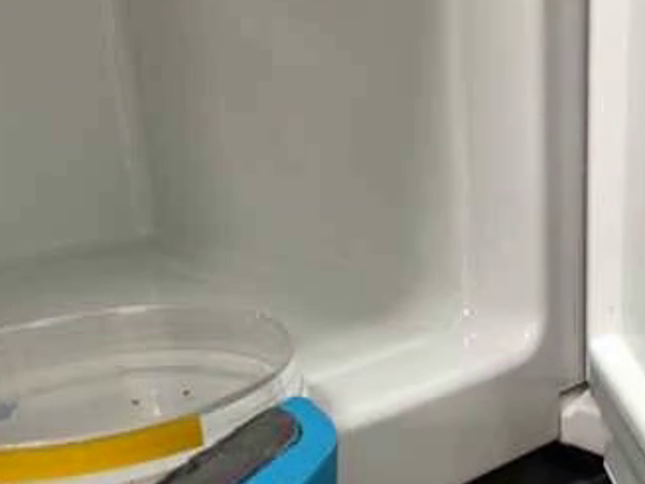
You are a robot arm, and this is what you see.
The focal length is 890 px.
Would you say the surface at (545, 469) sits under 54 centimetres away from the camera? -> yes
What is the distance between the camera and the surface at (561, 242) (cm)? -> 24.5 centimetres
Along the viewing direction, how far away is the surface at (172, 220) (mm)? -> 412 millimetres
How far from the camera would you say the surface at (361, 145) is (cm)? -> 30.1 centimetres
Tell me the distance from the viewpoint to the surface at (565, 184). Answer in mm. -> 240 millimetres
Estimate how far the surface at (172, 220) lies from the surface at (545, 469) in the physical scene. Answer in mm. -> 216 millimetres
